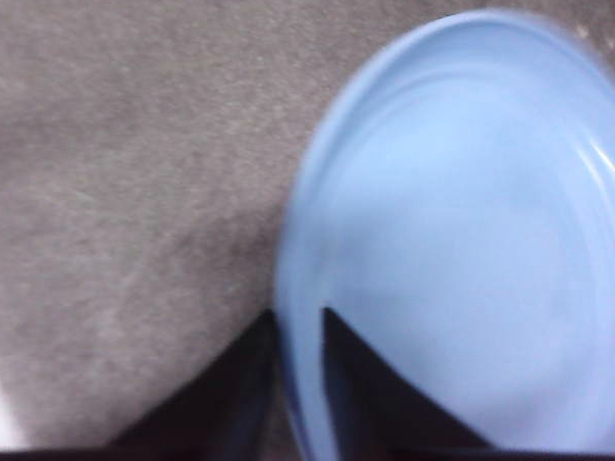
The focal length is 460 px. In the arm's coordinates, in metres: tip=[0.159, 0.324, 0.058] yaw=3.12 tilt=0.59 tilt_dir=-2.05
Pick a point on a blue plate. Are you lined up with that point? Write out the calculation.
Blue plate: pixel (450, 220)
Going straight down, the gripper lands at: (287, 321)
Error right in the image ≈ 0.058 m
Error up in the image ≈ 0.033 m
Image right, in the arm's axes = (cos(yaw), sin(yaw)) = (cos(3.12), sin(3.12)) = (-1.000, 0.022)
Image up, in the arm's axes = (-sin(yaw), cos(yaw)) = (-0.022, -1.000)
Move = error right * image right + error up * image up = 0.058 * (-1.000, 0.022) + 0.033 * (-0.022, -1.000) = (-0.059, -0.032) m
New position = tip + move = (0.159, 0.324) + (-0.059, -0.032) = (0.100, 0.292) m
Length of the move = sqrt((-0.059)^2 + (-0.032)^2) = 0.067 m
Lined up (within 0.02 m)? 0.067 >= 0.02, so no
